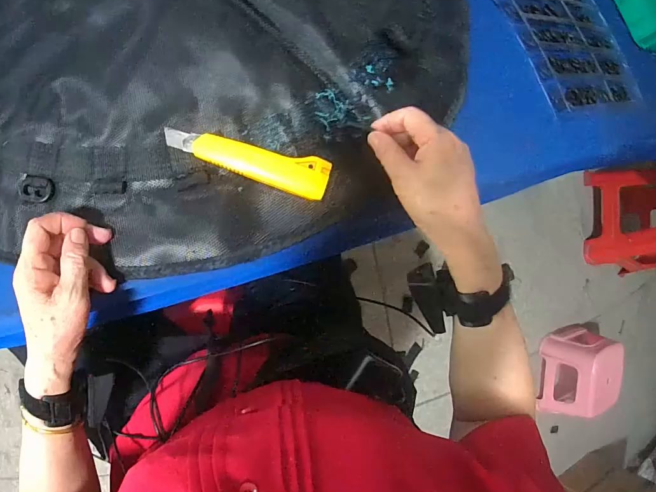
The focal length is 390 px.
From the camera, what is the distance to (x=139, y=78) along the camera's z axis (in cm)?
34.4

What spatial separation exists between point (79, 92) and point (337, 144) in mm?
277

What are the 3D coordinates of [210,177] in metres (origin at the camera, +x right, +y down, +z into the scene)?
(-0.109, -0.066, 0.353)

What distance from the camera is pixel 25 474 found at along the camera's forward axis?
24.4 centimetres

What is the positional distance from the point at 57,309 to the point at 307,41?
14.31 inches

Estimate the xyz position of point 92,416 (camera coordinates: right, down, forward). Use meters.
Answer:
(-0.223, 0.172, 0.306)

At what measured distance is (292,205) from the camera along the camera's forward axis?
371 millimetres

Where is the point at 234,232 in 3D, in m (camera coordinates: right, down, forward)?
(-0.086, -0.013, 0.354)

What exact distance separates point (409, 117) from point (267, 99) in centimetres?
14.3

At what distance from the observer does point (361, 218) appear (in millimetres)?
448

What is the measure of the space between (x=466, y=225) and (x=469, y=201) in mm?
19

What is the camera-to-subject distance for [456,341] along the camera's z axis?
37.8cm

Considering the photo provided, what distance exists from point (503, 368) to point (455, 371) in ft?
0.20

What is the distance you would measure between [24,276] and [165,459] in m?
0.18

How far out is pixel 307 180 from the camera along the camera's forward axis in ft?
1.20

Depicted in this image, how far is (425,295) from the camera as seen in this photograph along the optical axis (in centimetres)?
36.4

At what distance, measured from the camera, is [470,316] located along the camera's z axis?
1.112 ft

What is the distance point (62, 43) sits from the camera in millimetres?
329
